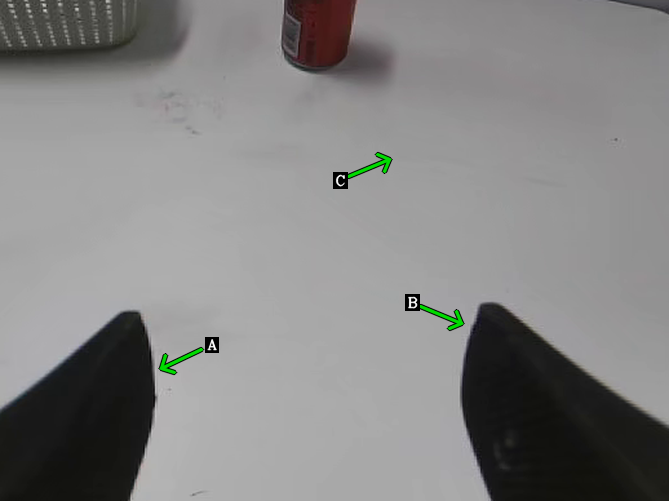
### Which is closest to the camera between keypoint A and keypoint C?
Keypoint A is closer to the camera.

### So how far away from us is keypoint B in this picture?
Its depth is about 0.377 meters.

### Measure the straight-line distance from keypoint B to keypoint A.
Roughly 0.172 meters.

